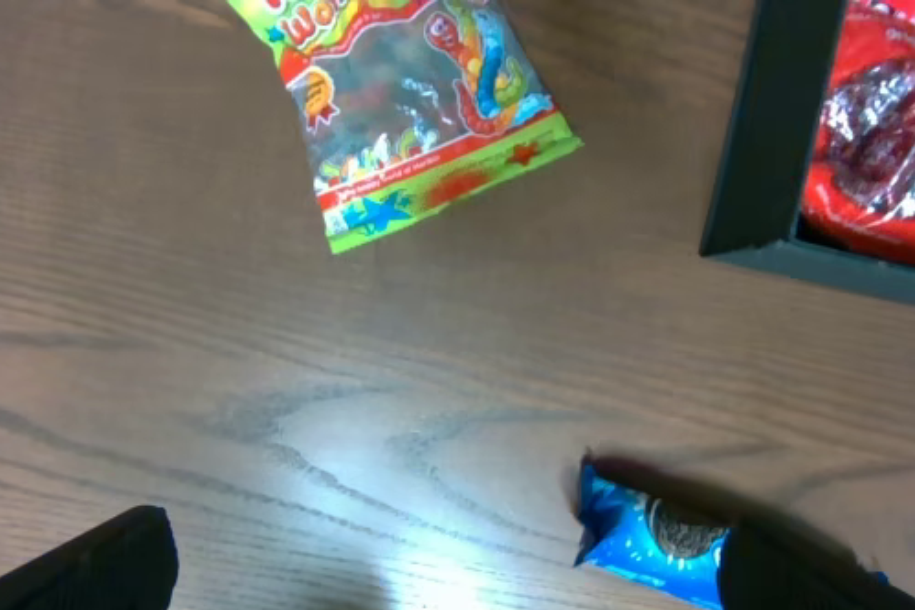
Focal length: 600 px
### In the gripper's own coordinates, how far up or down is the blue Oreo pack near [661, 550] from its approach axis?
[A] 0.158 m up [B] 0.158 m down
[B]

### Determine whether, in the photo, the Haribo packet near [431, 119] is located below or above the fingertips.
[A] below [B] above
[B]

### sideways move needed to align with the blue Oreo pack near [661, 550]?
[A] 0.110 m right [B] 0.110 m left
[A]

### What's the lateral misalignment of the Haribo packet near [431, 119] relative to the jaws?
0.005 m left

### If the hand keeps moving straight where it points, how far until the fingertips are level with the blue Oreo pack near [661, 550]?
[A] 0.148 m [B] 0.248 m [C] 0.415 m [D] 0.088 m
[A]

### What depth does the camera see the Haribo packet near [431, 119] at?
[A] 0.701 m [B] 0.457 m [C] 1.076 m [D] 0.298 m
[D]

